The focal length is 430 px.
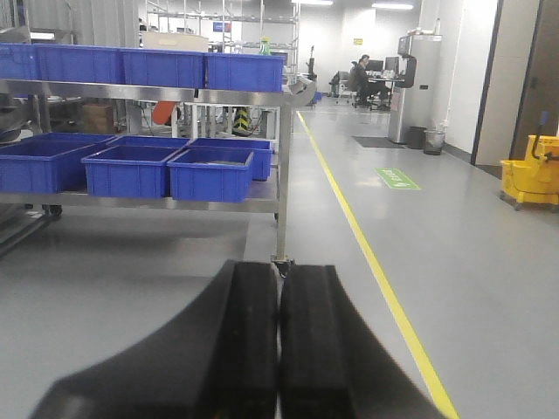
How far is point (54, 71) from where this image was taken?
186.4 centimetres

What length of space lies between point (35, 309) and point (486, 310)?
1.873 meters

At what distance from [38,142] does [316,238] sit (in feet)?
5.237

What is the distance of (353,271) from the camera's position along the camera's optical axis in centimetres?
218.6

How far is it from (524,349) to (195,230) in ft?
5.662

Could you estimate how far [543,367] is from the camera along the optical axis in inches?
60.46

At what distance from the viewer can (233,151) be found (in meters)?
2.340

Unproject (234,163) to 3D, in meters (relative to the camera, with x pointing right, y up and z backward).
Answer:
(-0.189, 0.139, -2.288)

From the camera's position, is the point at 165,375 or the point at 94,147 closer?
the point at 165,375

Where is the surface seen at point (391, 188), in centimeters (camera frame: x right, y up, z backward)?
(103.3, 0.7, -369.3)

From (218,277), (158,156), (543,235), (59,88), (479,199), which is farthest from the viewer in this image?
(479,199)

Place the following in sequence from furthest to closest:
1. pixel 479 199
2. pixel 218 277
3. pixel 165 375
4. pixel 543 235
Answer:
pixel 479 199 > pixel 543 235 > pixel 218 277 > pixel 165 375

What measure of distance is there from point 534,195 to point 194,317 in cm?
382.1

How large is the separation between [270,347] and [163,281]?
1.994 metres

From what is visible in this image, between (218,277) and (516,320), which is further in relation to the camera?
(516,320)

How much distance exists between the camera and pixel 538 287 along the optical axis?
83.57 inches

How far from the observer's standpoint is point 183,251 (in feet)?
7.506

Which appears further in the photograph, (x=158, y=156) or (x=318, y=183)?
(x=318, y=183)

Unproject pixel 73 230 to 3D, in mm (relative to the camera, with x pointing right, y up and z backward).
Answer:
(-1134, -232, -2515)

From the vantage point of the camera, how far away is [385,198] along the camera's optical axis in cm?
342.2

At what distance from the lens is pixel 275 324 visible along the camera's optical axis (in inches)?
3.49

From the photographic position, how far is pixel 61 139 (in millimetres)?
2397
